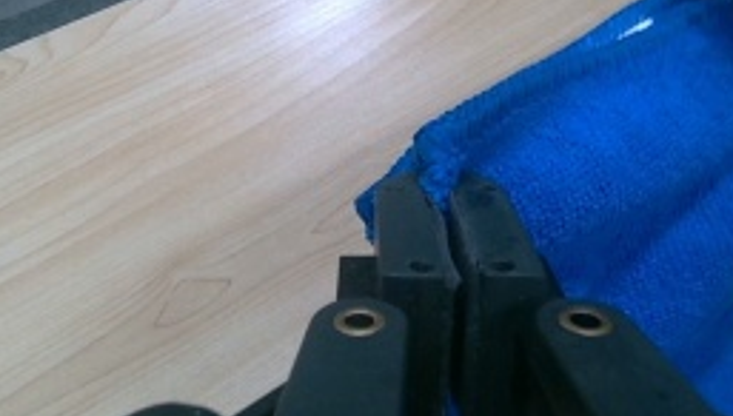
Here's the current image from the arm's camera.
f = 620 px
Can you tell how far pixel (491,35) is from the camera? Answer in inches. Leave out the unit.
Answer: 12.7
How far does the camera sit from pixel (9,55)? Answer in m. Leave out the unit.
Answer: 0.311
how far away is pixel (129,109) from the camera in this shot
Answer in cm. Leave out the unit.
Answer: 29.0
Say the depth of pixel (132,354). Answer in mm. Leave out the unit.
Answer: 221
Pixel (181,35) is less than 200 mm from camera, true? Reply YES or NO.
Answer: NO
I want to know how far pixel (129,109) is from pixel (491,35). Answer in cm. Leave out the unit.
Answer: 18.6
